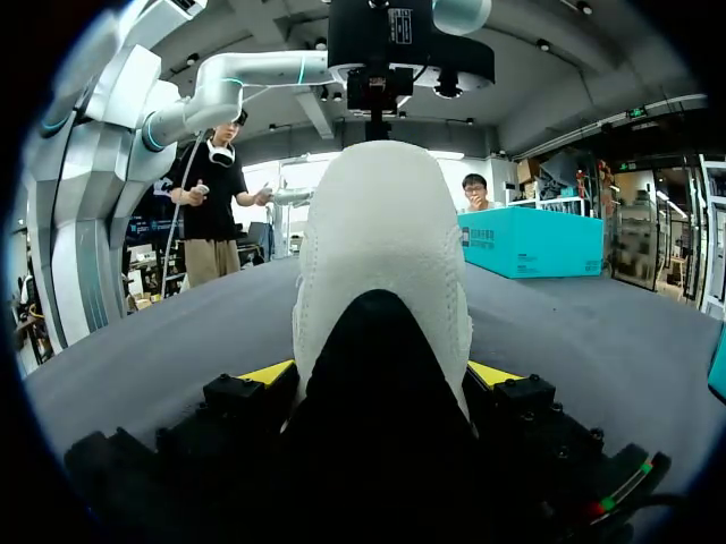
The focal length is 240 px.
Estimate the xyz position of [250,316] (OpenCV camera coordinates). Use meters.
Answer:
(-0.153, 0.044, 0.247)

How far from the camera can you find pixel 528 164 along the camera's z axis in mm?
3699

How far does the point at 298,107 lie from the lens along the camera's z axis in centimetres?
358.4

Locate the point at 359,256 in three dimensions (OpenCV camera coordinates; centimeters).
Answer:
(-0.7, -0.7, 7.7)

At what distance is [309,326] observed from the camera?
0.082m

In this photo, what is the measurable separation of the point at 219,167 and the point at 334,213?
1422mm

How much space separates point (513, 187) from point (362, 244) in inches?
221.74

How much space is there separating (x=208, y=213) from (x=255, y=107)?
396.2 centimetres

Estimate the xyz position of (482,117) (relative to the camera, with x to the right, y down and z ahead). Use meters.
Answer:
(2.144, -3.405, 3.834)

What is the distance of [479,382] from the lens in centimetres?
8.4

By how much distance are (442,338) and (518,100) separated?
486.9cm

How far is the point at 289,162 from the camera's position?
440.9cm

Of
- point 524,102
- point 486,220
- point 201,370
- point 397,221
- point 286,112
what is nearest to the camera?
point 397,221

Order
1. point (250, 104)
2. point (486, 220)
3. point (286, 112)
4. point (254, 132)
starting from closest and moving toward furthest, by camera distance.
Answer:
point (486, 220)
point (250, 104)
point (286, 112)
point (254, 132)

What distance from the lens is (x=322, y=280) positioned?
0.079 meters

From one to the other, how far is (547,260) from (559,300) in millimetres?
171

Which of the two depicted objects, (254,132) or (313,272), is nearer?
(313,272)

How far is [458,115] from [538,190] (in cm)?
232.2

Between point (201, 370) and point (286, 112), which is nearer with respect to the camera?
point (201, 370)

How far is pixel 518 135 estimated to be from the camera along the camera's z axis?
3.476 m

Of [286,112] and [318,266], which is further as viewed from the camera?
[286,112]

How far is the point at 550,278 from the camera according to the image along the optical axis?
39.8 centimetres

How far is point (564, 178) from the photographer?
7.778 ft
